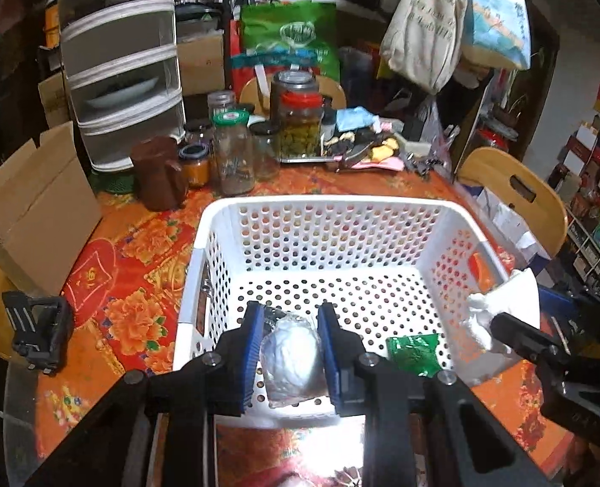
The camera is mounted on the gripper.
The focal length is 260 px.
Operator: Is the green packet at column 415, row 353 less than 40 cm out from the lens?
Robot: Yes.
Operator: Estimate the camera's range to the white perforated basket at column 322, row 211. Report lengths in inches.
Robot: 11.1 in.
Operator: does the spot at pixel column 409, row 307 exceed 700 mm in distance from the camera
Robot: No.
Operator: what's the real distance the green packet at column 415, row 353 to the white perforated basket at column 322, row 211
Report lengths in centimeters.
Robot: 19.5 cm.
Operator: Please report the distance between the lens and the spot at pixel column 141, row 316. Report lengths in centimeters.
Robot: 28.3 cm.
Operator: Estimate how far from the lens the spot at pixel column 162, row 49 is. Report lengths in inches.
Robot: 12.5 in.
